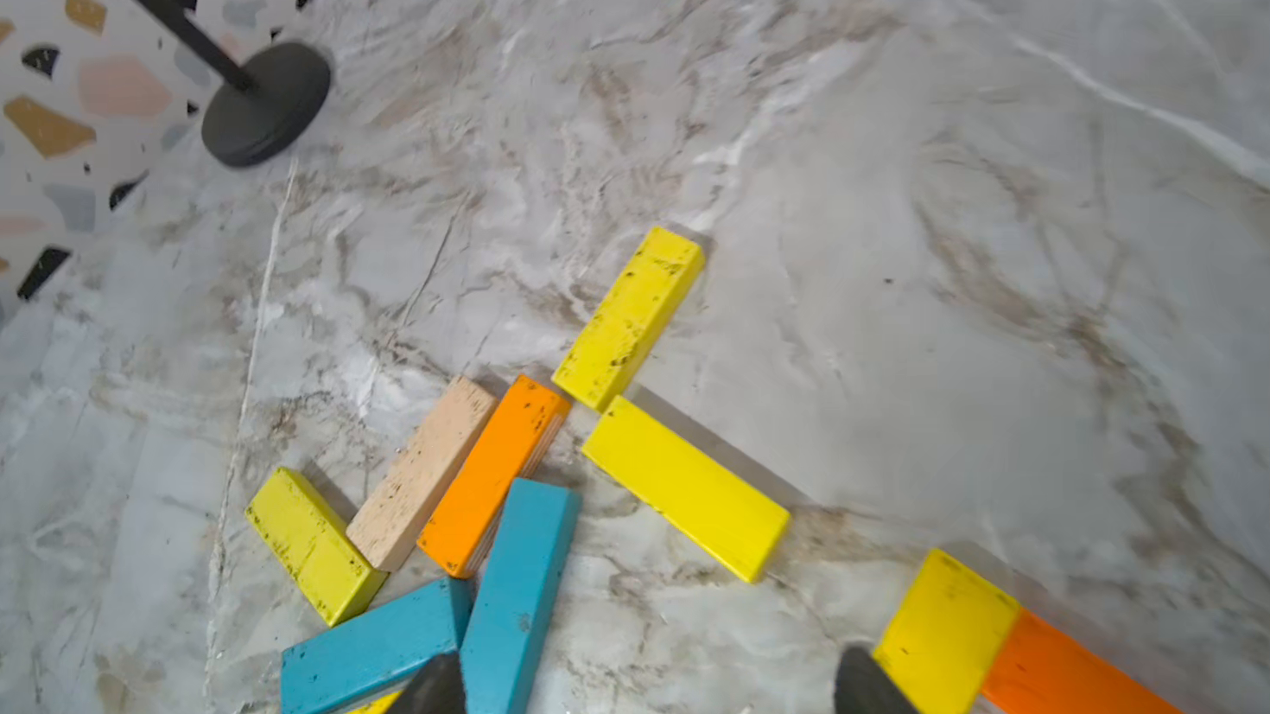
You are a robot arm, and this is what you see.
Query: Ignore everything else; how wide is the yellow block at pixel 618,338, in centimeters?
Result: 3.2 cm
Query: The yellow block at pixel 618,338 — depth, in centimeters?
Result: 27.2 cm
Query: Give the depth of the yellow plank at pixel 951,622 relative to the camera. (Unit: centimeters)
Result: 19.1 cm
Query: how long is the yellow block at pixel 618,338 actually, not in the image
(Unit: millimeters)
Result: 88 mm
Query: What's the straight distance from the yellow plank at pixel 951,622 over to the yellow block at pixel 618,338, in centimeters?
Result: 16.6 cm
